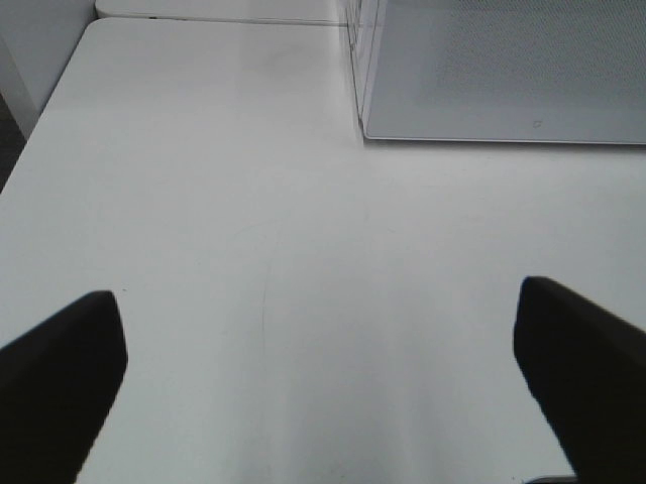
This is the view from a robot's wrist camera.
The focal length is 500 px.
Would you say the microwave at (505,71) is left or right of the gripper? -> Right
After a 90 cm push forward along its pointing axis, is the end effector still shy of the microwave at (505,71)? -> No
